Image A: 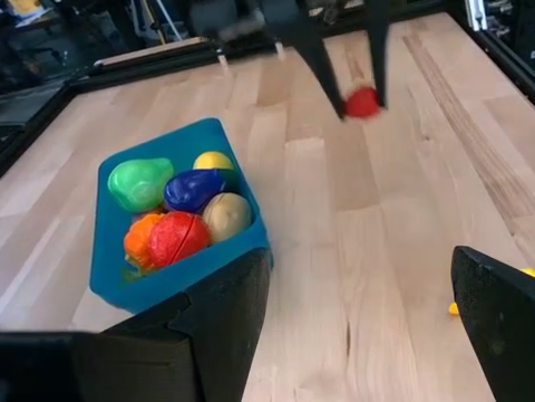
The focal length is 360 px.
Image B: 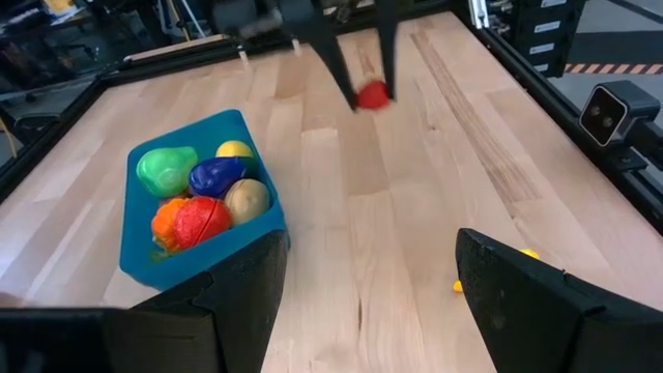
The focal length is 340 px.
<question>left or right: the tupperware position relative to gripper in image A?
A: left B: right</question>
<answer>A</answer>
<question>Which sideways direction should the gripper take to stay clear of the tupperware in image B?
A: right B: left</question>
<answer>A</answer>
